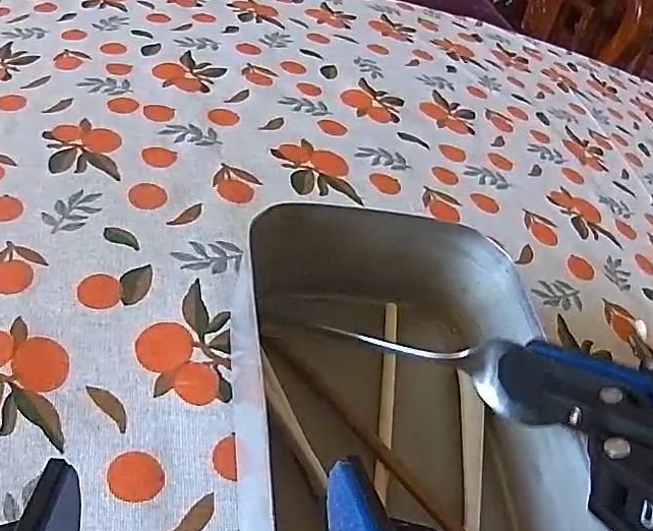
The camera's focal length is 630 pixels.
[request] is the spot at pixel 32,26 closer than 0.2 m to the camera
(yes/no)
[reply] no
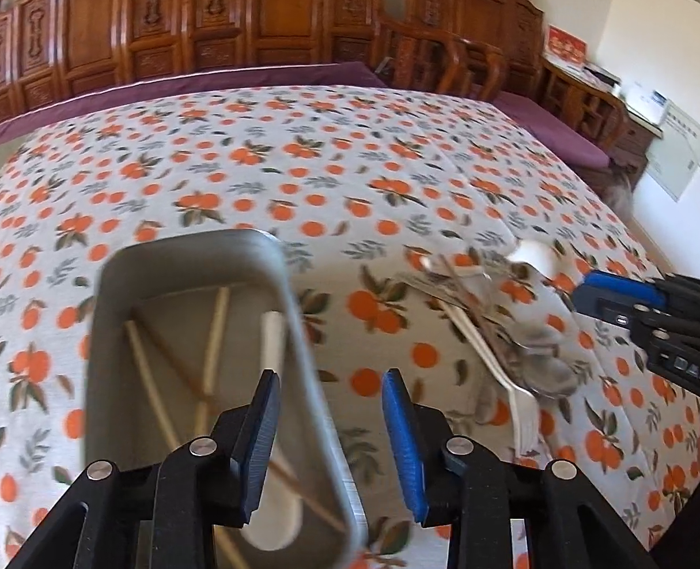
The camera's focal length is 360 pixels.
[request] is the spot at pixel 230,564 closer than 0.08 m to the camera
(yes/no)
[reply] no
